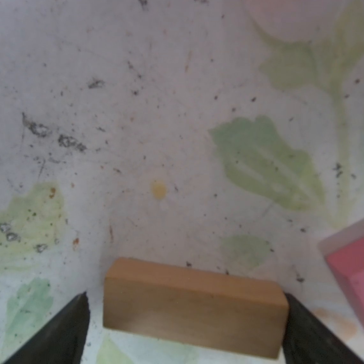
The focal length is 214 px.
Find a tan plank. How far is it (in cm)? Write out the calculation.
Position in the image: (194, 309)
Endpoints: (103, 292), (285, 322)
Apparent span = √((285 − 103)² + (322 − 292)²) = 184 px
Real span ≈ 7.4 cm
Distance = focal length × real span / apparent span = 214 × 7.4 / 184 = 8.6 cm
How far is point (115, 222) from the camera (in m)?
0.10
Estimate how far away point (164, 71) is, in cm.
8.6
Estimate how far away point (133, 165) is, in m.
0.09
